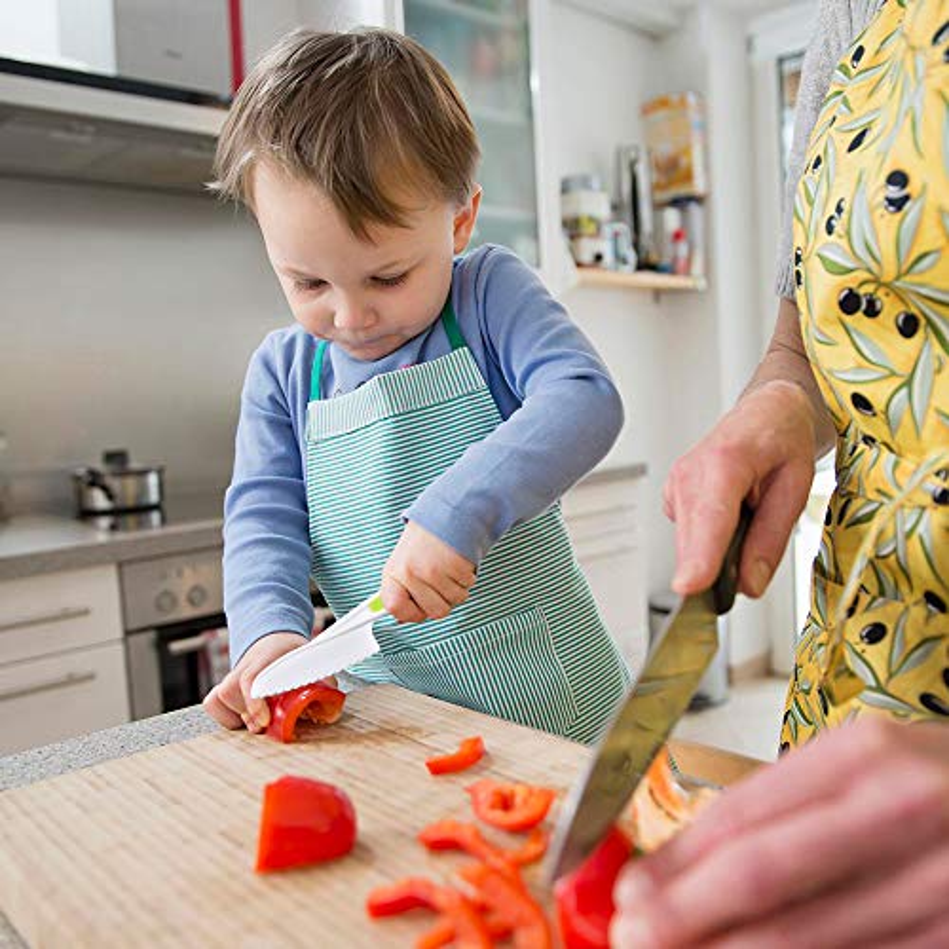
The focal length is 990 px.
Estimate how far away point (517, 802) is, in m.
0.616
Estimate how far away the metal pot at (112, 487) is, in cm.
210.5
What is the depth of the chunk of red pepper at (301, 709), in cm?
76.0
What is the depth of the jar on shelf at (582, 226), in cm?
285.2
